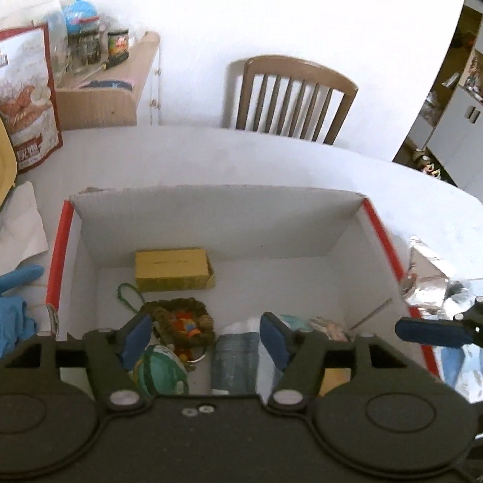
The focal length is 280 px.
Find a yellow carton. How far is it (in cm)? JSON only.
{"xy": [172, 269], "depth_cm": 25.7}
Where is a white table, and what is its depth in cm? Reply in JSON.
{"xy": [250, 160], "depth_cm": 41.7}
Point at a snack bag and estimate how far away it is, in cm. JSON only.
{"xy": [9, 97], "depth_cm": 25.9}
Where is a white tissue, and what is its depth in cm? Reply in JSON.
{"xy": [24, 227], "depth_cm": 29.7}
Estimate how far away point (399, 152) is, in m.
2.030
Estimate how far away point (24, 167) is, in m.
0.350
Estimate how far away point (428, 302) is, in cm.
27.0
